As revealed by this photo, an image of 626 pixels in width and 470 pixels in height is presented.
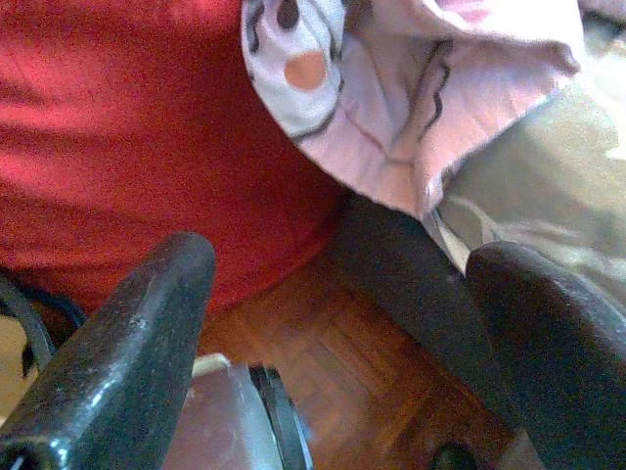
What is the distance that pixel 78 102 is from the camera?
0.716 ft

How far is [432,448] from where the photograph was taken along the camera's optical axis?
0.546m

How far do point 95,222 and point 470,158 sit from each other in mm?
295

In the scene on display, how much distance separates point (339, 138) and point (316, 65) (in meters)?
0.060

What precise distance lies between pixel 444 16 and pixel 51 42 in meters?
0.203

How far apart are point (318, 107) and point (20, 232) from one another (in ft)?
0.749

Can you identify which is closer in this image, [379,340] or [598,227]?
[598,227]

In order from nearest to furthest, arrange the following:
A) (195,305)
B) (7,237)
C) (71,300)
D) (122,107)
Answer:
(195,305)
(122,107)
(7,237)
(71,300)

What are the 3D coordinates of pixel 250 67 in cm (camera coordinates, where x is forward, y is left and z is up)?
(24.7, 3.8, 10.5)

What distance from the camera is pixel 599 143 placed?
258mm

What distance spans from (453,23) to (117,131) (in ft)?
0.690

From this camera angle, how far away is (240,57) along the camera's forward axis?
0.261 meters

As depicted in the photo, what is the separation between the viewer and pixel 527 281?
78 mm

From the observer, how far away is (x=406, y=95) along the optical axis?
277 mm

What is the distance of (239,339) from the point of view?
567 millimetres

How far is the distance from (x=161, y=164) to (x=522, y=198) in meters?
0.272

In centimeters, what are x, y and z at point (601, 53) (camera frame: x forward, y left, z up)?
(26.3, -19.8, 12.3)

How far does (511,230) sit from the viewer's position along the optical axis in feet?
1.036

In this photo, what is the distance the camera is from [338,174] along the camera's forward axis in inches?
12.42

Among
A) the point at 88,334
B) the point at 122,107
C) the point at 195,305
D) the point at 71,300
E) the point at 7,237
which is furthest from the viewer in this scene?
the point at 71,300

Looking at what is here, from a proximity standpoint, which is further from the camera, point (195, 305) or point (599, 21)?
point (599, 21)

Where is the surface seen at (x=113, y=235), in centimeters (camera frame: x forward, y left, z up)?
(31.8, 16.1, -0.2)

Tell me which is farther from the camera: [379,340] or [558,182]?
[379,340]
